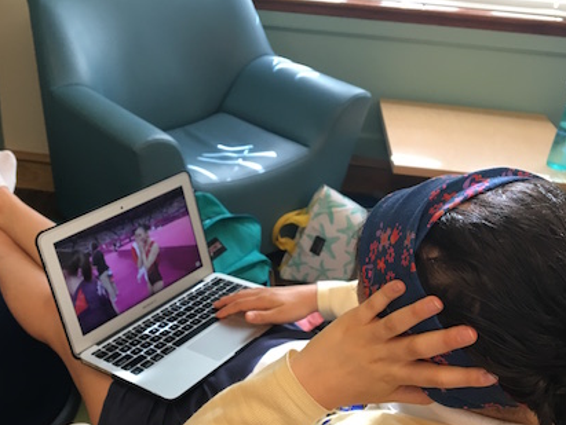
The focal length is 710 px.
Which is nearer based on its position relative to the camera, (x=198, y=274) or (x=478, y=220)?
(x=478, y=220)

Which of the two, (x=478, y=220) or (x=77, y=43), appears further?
(x=77, y=43)

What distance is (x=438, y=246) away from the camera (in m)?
0.68

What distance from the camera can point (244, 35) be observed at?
2.66 m

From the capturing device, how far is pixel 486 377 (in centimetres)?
65

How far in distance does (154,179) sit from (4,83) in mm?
1152

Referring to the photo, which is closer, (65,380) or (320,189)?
(65,380)

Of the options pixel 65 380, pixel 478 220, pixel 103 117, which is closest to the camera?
pixel 478 220

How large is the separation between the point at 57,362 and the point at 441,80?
6.76 feet

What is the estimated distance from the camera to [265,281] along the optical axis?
188cm

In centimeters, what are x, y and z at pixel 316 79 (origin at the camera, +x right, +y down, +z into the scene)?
(11, -46, 246)

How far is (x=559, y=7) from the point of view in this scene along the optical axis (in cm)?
296

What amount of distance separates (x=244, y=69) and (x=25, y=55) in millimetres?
817

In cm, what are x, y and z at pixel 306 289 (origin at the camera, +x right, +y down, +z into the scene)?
(4, 14, 128)

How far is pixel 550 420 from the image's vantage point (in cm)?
67

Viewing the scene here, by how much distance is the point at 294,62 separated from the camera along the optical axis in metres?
2.86

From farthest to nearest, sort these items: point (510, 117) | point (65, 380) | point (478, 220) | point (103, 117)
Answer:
1. point (510, 117)
2. point (103, 117)
3. point (65, 380)
4. point (478, 220)

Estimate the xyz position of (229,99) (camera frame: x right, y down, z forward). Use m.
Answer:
(-0.20, -0.42, 2.67)

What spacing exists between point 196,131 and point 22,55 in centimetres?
74

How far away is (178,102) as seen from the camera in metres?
2.53

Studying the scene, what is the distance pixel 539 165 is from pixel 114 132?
137 cm

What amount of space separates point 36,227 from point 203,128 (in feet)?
3.72

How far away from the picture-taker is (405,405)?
812mm
